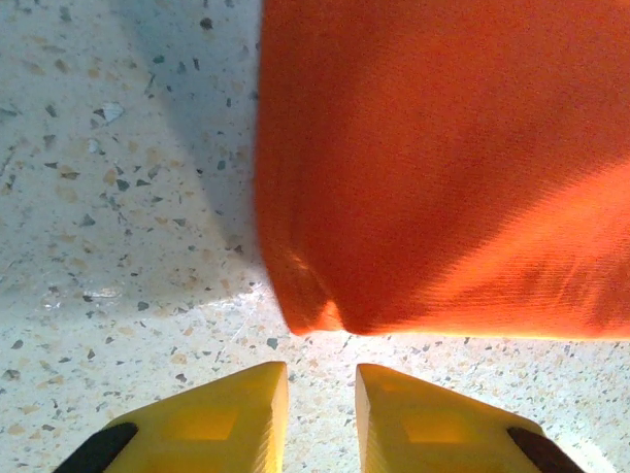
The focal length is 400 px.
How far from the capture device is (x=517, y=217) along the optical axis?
0.12 meters

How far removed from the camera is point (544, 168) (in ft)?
0.41

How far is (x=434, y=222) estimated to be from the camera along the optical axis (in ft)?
0.38

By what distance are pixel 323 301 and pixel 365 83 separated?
6.1cm

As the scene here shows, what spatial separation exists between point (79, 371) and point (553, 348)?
0.17 meters

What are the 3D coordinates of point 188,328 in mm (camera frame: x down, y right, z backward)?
(25, -35, -110)

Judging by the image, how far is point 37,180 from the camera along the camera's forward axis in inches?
3.38

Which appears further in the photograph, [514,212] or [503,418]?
[514,212]

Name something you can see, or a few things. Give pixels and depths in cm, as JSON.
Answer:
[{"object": "t-shirt", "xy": [450, 157], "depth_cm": 11.4}, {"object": "bare bench", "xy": [100, 228], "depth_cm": 9.4}]

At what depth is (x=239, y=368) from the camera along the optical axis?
12.0cm

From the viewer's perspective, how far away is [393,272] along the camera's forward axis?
0.12m

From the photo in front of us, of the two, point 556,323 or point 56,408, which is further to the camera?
point 556,323

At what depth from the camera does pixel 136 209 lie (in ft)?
0.31

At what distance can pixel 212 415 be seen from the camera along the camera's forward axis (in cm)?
7.1

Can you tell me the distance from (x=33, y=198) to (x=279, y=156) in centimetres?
5.6

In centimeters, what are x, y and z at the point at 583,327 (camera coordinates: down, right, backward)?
(3.6, 10.6, -15.6)

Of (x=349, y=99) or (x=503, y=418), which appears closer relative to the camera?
(x=503, y=418)
